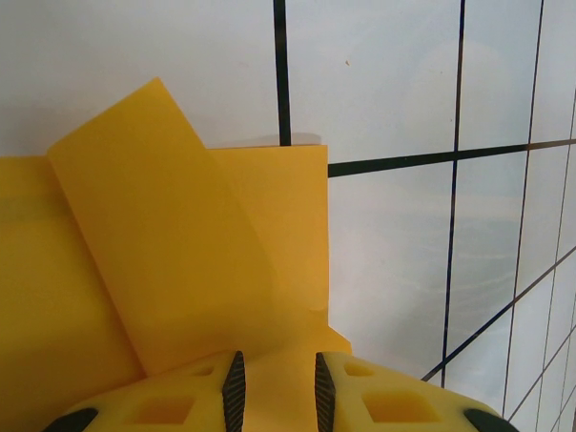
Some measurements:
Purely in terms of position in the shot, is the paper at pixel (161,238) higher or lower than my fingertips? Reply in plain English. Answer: In the shot, the paper at pixel (161,238) appears higher than the fingertips.
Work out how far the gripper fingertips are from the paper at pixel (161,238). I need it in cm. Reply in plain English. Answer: I'd put it at 4.5 centimetres.
